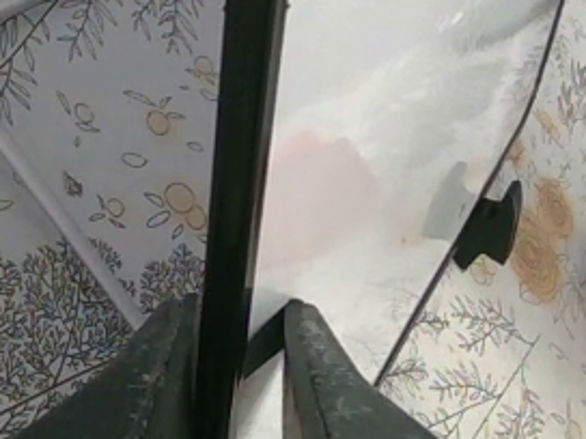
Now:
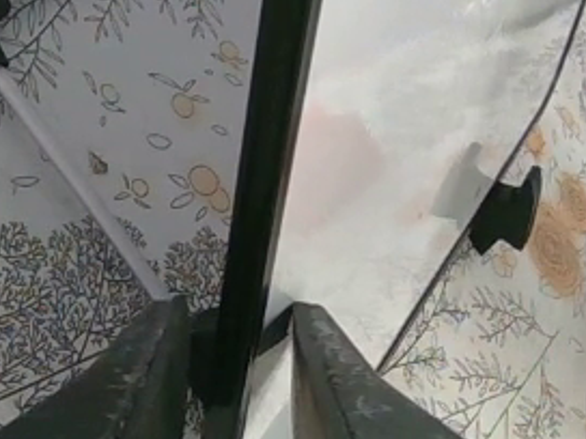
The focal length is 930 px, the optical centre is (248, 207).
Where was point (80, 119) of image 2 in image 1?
[54, 140]
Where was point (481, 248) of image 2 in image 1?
[464, 261]
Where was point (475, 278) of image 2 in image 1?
[454, 288]
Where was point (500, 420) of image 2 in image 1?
[481, 429]
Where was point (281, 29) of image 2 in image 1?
[234, 81]
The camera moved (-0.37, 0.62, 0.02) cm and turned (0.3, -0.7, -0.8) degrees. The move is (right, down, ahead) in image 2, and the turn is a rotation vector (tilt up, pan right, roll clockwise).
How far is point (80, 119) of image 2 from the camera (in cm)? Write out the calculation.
Match in image 1: (54, 140)
Lens distortion: small
Corrected for the turn = (54, 140) rotated by (-0.3, 0.7, 0.8) degrees = (67, 142)
Disparity in y = 142 - 119 = 23 px
Pixels from centre = 142 - 207 = -65 px
Depth = (focal length × move down - pixels from centre × move ahead) / disparity = (930 × 0.62 - (-65) × 0.02) / 23 = (576.6 - (-1.3)) / 23 = 577.9 / 23 = 25.1 cm
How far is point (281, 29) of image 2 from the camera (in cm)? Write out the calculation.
Match in image 1: (234, 81)
Lens distortion: small
Corrected for the turn = (234, 81) rotated by (-0.3, 0.7, 0.8) degrees = (247, 86)
Disparity in y = 86 - 29 = 57 px
Pixels from centre = 86 - 207 = -121 px
Depth = (focal length × move down - pixels from centre × move ahead) / disparity = (930 × 0.62 - (-121) × 0.02) / 57 = (576.6 - (-2.42)) / 57 = 579.02 / 57 = 10.2 cm
